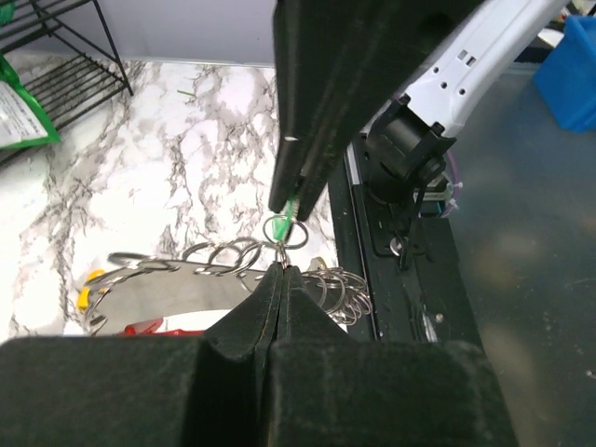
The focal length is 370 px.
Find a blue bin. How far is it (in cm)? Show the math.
Pixel: (565, 78)
Edges: (564, 33), (564, 128)
Size in pixels = 128 - 33 = 95 px
True size ≈ 15.0 cm
Distance = focal length × true size / size in pixels = 370 × 15.0 / 95 = 58.4 cm
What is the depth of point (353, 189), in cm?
50.9
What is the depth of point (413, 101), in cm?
37.6
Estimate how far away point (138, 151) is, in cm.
49.2
